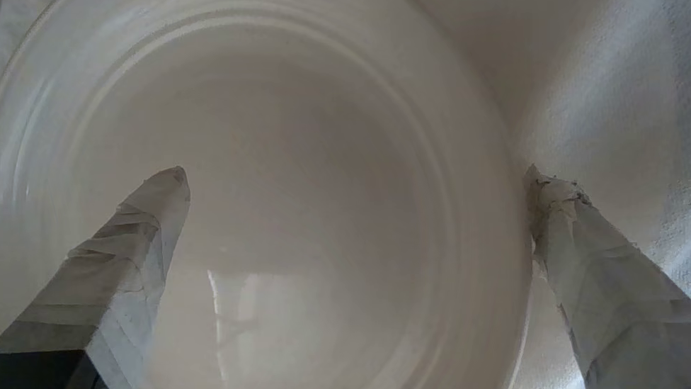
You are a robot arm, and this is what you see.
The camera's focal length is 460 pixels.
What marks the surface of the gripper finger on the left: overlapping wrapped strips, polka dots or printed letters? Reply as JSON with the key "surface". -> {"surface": "overlapping wrapped strips"}
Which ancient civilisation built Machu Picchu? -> The Inca
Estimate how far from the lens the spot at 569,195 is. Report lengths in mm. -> Around 105 mm.
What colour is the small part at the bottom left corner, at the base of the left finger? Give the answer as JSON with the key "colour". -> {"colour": "black"}
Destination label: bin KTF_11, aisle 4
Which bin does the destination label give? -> KTF_11
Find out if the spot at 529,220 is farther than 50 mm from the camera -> Yes
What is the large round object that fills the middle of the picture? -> It is a plate or shallow dish.
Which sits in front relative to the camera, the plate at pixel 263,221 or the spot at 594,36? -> The closer one is the spot at 594,36.
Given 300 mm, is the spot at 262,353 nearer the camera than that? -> Yes
